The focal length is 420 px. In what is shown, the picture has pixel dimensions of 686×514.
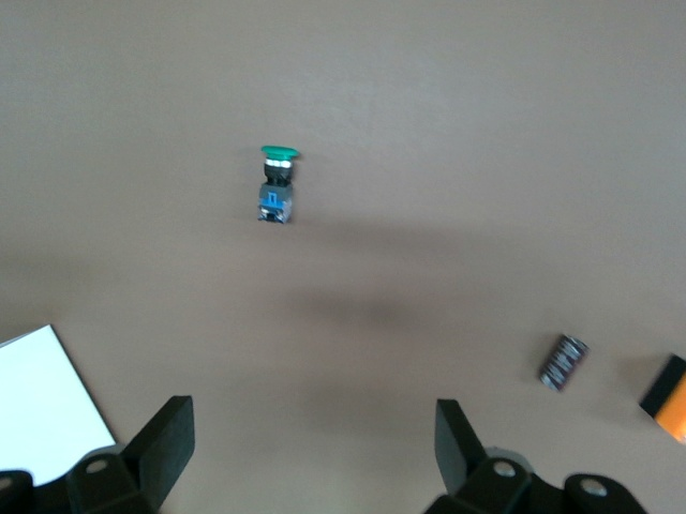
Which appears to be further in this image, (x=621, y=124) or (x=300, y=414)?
(x=300, y=414)

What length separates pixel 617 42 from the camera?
41.4cm

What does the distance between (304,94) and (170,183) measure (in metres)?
0.184

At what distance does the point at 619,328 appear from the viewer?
482mm

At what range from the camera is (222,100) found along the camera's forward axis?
0.450m

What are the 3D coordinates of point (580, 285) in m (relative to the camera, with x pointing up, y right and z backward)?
(-0.031, 0.269, -0.473)

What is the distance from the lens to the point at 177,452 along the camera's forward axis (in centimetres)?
13.6

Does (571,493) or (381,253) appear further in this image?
(381,253)

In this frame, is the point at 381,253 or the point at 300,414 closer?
the point at 381,253

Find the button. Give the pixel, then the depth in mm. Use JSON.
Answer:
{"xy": [276, 183], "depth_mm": 443}

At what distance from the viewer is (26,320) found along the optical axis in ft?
1.727

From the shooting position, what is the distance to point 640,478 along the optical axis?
20.73 inches

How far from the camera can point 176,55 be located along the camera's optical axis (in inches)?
17.40

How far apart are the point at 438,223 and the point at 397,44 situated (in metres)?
0.193

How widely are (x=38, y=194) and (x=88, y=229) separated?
70mm

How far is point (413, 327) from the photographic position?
49.7 centimetres

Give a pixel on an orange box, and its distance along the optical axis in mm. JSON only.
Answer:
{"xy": [669, 401], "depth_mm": 469}

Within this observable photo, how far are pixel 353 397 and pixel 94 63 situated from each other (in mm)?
488

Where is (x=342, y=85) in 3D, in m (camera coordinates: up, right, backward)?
(0.184, -0.003, -0.439)
